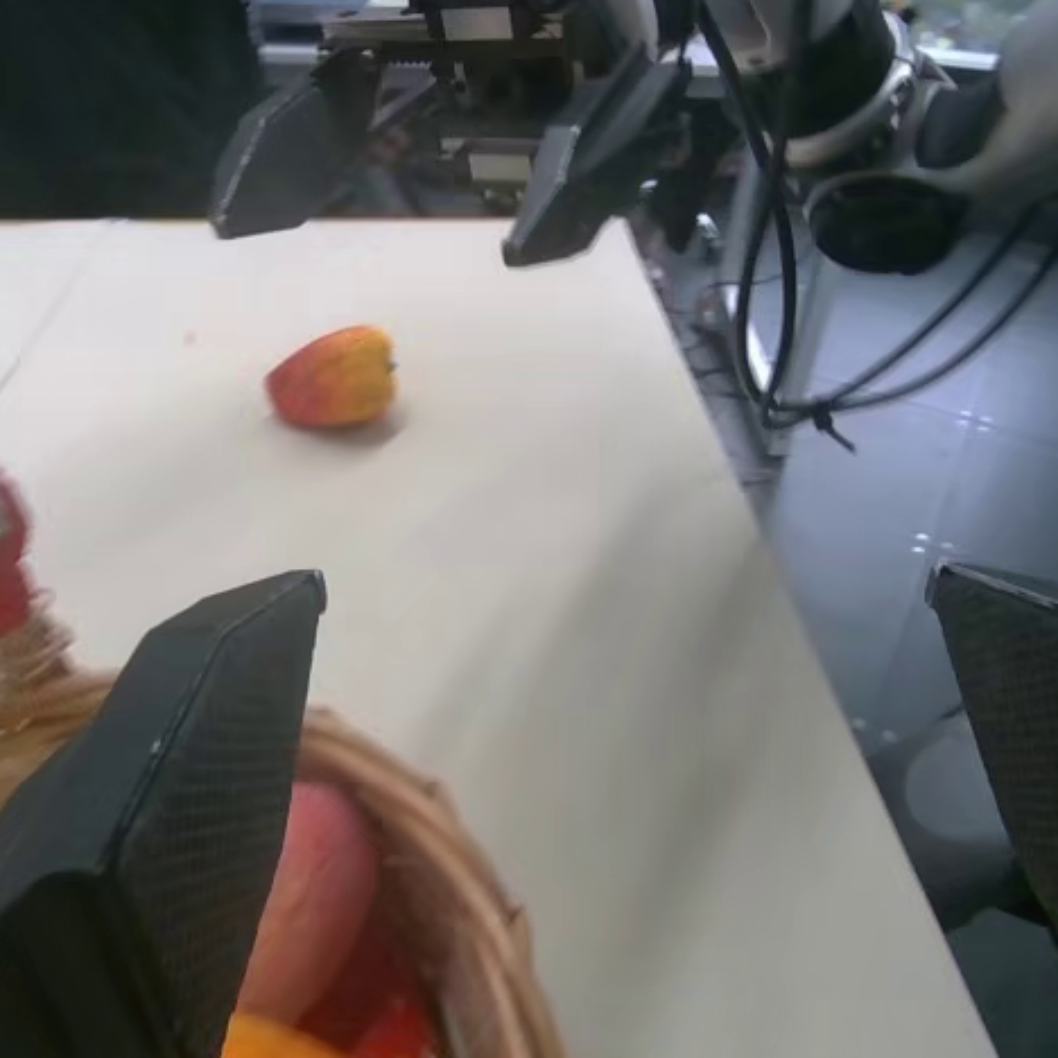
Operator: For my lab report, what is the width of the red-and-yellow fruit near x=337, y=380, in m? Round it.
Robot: Approx. 0.05m
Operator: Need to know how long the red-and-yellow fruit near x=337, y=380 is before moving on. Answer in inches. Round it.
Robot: Approx. 3in
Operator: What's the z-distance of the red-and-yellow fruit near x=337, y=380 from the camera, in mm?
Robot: Approx. 458mm
